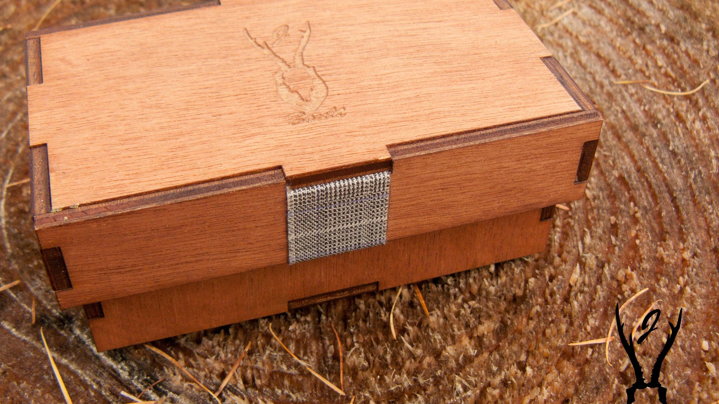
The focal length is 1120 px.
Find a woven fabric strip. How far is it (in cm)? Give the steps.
Location: (337, 216)
Edges: (288, 237), (388, 194)
Span in pixels = √((388 - 288)² + (237 - 194)²) = 109 px
Physical span ≈ 2.7 cm
Depth = focal length × physical span / span in pixels = 1120 × 2.7 / 109 = 27.7 cm
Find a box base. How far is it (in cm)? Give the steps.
Location: (316, 281)
Edges: (91, 326), (548, 227)
Span in pixels = √((548 - 91)² + (326 - 227)²) = 468 px
Physical span ≈ 12.6 cm
Depth = focal length × physical span / span in pixels = 1120 × 12.6 / 468 = 30.2 cm
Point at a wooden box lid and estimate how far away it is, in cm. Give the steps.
Location: (296, 112)
Edges: (30, 137), (574, 84)
Span in pixels = √((574 - 30)² + (137 - 84)²) = 547 px
Physical span ≈ 14.1 cm
Depth = focal length × physical span / span in pixels = 1120 × 14.1 / 547 = 28.9 cm
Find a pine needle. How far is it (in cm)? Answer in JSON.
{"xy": [59, 380], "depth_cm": 28.7}
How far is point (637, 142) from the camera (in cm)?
33.2
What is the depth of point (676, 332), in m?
0.290
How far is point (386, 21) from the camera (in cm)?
31.3
